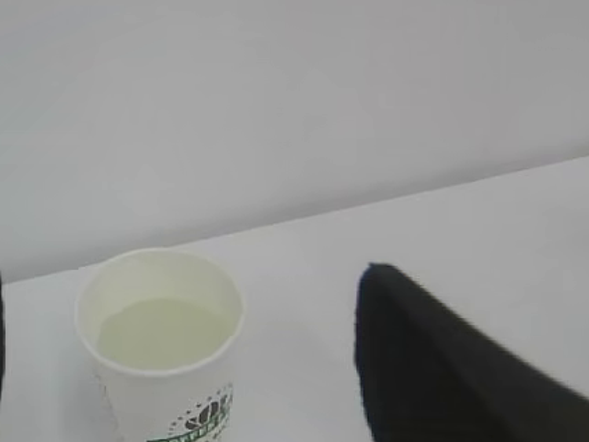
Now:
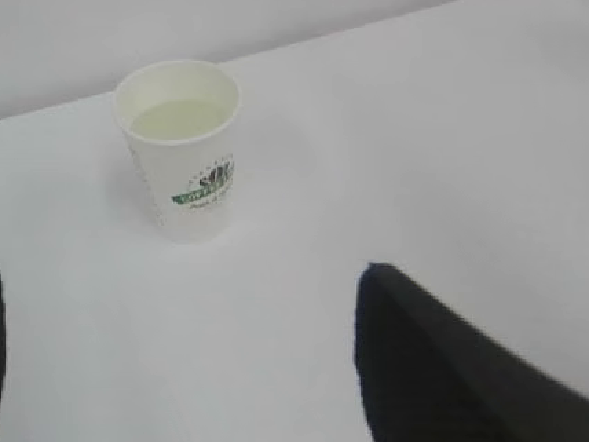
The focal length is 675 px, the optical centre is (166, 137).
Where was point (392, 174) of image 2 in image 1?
hidden
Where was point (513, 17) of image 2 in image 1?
[546, 201]
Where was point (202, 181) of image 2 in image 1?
[190, 422]
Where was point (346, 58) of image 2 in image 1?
[358, 242]
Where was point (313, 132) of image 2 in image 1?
[326, 338]
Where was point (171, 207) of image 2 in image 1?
out of view
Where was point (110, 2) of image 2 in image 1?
[85, 167]
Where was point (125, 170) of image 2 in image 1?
[90, 381]
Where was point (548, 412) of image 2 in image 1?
on the gripper
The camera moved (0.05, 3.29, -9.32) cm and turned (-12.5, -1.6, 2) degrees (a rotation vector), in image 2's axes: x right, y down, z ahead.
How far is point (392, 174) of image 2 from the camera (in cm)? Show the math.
Same point in image 1: hidden, so can't triangulate
Estimated depth ≈ 51.9 cm
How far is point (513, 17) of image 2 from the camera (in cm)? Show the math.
Same point in image 1: (546, 201)
Lens distortion: small
With the camera's turn undone = (546, 201) rotated by (12.5, 1.6, -2) degrees = (573, 39)
Shift in x = 573 - 513 = 60 px
Pixels from centre = 573 - 166 = 407 px
Depth = (focal length × move right - pixels from centre × move ahead) / shift = (675 × 0.05 - 407 × (-9.32)) / 60 = (33.75 - (-3793.24)) / 60 = 3826.99 / 60 = 63.8 cm
